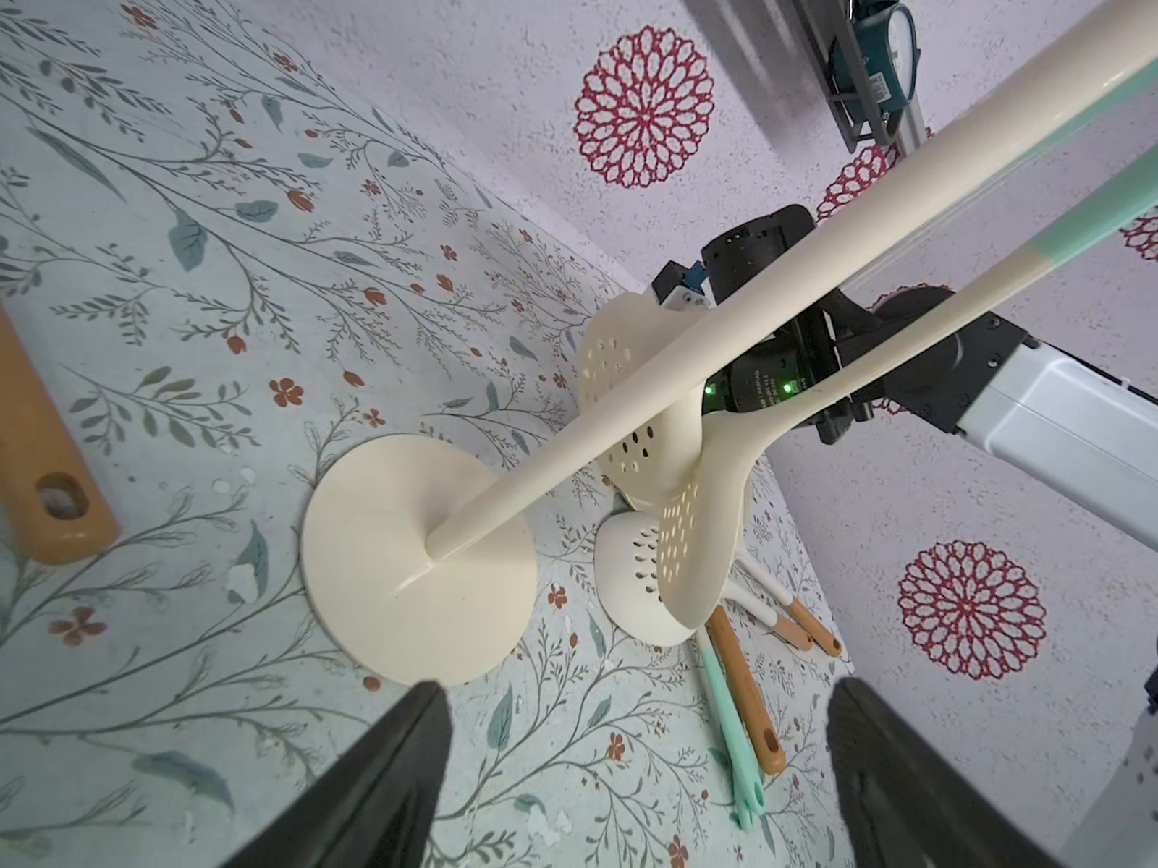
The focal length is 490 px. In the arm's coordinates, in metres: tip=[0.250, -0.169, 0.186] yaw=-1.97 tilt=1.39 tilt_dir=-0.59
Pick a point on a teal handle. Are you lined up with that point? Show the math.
Teal handle: pixel (736, 739)
Where the gripper would land if it went straight down: (283, 845)
Error right in the picture ≈ 0.286 m
Error up in the picture ≈ 0.097 m
Picture right, in the arm's axes = (cos(yaw), sin(yaw)) = (cos(-1.97), sin(-1.97)) = (-0.389, -0.921)
Picture up, in the arm's axes = (-sin(yaw), cos(yaw)) = (0.921, -0.389)
Move = error right × picture right + error up × picture up = 0.286 × (-0.389, -0.921) + 0.097 × (0.921, -0.389) = (-0.022, -0.301) m
Goal = tip + move = (0.250, -0.169) + (-0.022, -0.301) = (0.228, -0.470) m
Distance to move = √((-0.022)² + (-0.301)²) = 0.302 m
Lined up (within 0.02 m)? 0.302 ≥ 0.02, so no
